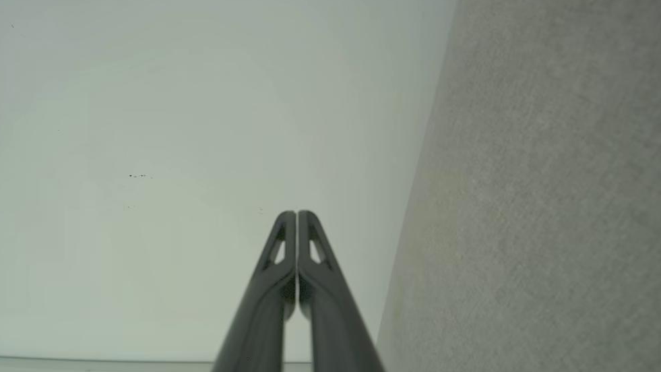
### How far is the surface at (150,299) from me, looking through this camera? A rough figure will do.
Roughly 84 centimetres.

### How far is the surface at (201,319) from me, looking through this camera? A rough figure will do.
Roughly 90 centimetres.

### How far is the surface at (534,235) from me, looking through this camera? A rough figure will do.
Roughly 21 centimetres.

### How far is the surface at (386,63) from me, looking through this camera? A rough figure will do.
Roughly 56 centimetres.

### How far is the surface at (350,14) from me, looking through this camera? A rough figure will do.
Roughly 52 centimetres.

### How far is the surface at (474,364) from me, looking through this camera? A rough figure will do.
Roughly 27 centimetres.

